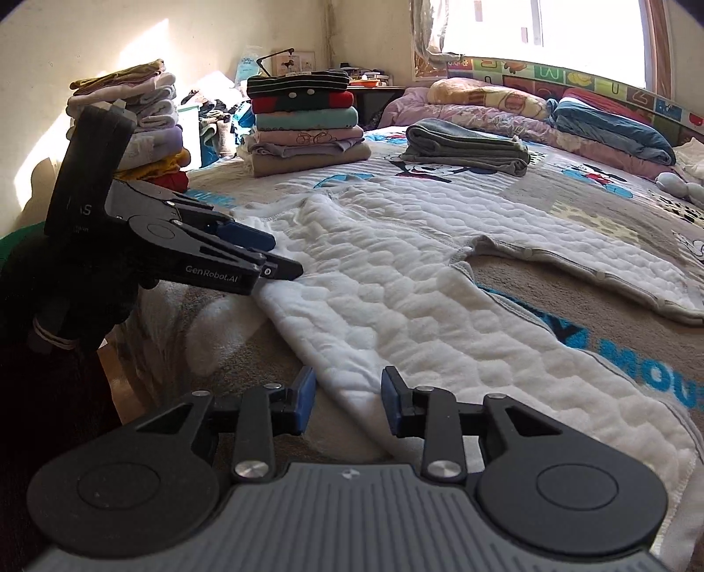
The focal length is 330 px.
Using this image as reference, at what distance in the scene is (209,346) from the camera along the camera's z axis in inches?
8.40

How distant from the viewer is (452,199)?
351 mm

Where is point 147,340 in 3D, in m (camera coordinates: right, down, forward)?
(-0.208, 0.046, 0.294)

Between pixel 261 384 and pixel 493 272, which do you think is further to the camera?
pixel 493 272

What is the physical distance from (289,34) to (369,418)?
2399mm

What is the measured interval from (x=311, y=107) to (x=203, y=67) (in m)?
1.45

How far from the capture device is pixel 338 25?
179.1 centimetres

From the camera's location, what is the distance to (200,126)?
1.19 meters

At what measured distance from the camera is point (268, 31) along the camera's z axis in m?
1.53

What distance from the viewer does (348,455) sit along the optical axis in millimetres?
145

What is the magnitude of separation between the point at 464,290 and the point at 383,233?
3.84 inches

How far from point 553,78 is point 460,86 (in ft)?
1.75

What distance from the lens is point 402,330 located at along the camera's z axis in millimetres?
187

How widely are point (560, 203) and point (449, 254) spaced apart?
298 millimetres

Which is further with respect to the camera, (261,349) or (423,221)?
(423,221)

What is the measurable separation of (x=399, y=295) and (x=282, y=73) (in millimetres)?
2145

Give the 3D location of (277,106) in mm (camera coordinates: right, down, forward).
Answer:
(-127, -347, 518)

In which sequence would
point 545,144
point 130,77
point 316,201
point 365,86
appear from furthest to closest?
point 365,86, point 545,144, point 130,77, point 316,201

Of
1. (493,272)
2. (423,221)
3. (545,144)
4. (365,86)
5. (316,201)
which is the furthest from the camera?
(365,86)

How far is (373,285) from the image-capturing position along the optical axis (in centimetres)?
22.5

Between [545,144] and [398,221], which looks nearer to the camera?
[398,221]

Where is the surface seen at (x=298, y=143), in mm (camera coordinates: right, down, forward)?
(-91, -280, 550)

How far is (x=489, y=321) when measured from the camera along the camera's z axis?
7.19 inches
